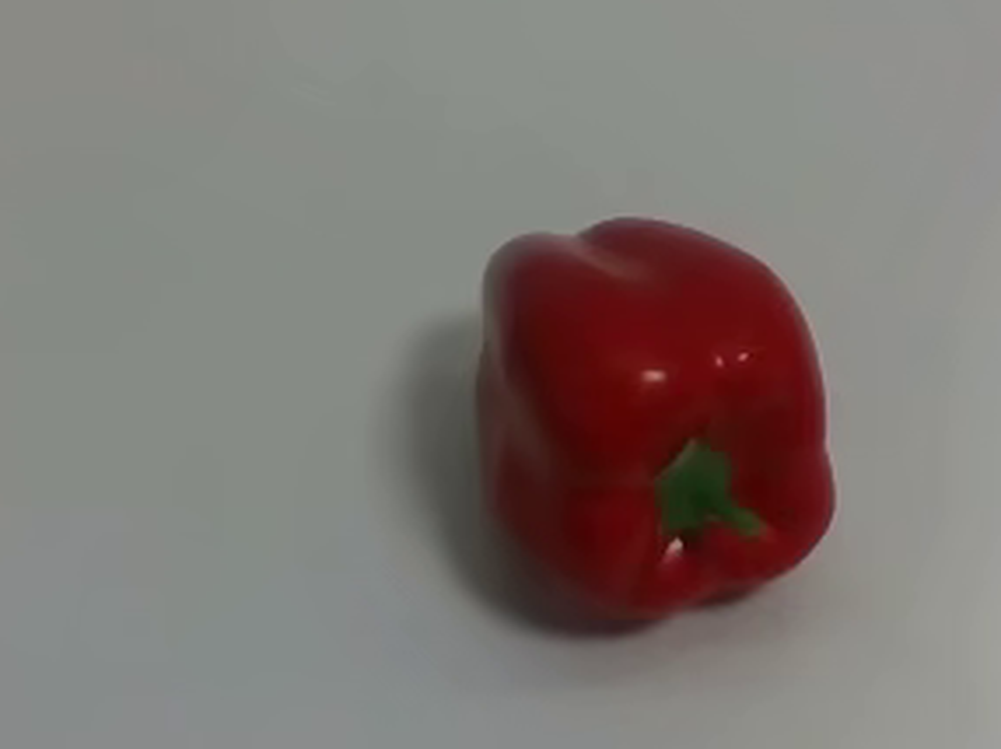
Query: I need the width of the pepper seen at 649,470. In meters, please. Format: JSON
Result: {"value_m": 0.073}
Query: Find the depth of the pepper seen at 649,470. In meters, please. Format: JSON
Result: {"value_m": 0.429}
